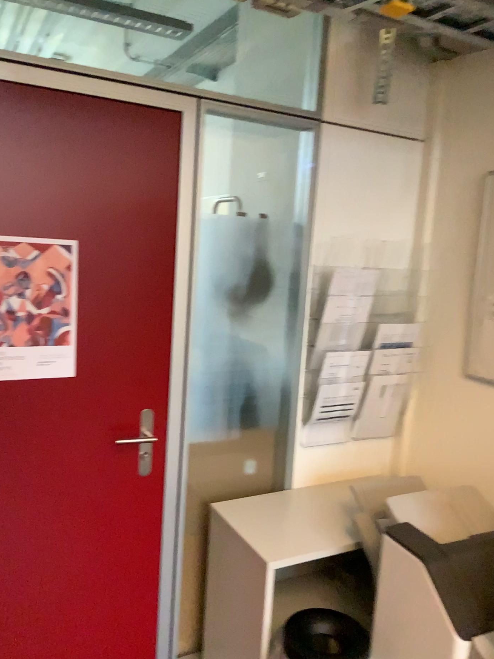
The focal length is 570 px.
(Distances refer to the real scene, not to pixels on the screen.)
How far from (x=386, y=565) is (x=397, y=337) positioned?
1.02 meters

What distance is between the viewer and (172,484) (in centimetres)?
202

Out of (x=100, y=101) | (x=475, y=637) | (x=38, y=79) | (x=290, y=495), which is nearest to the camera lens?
(x=475, y=637)

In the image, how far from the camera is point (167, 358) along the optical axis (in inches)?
75.9

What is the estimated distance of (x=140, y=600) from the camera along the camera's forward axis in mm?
2025

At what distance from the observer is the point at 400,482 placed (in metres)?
2.10

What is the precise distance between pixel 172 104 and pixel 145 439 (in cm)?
110

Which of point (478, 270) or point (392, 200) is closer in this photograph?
point (478, 270)

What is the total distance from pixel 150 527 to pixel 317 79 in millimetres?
1723

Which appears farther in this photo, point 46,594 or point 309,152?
point 309,152

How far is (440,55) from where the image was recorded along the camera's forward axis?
2.17 meters

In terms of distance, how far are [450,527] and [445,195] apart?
122 cm

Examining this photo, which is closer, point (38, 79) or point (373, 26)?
point (38, 79)

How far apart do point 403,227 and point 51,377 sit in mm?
1481

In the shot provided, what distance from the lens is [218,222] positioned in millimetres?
2157

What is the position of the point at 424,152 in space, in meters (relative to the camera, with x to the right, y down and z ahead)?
(0.72, -0.72, 2.29)

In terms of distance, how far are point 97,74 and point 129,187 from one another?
1.09 feet

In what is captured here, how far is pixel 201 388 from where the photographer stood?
2172mm

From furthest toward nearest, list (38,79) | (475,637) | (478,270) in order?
(478,270), (38,79), (475,637)

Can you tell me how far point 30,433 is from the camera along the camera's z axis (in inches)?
68.9

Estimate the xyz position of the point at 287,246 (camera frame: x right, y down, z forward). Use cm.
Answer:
(16, -33, 223)

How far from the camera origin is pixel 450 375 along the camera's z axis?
2.18m

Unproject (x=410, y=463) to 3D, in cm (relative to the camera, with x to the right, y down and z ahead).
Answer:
(68, 56, 237)
